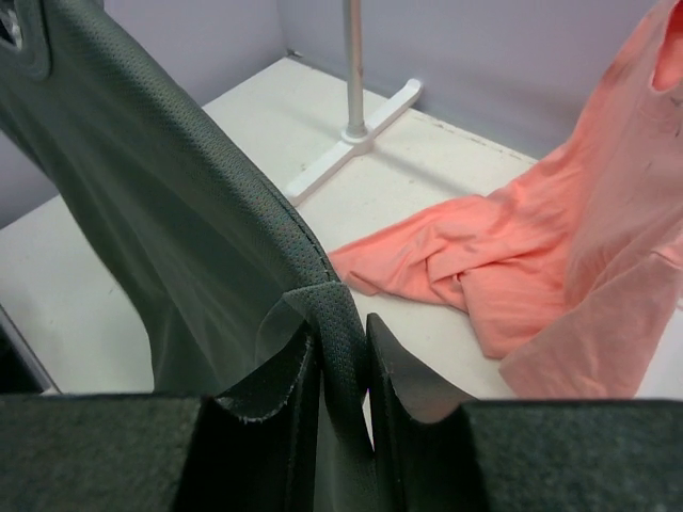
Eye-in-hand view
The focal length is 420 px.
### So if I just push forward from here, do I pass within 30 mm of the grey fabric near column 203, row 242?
No

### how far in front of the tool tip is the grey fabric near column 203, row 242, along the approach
2.0 cm

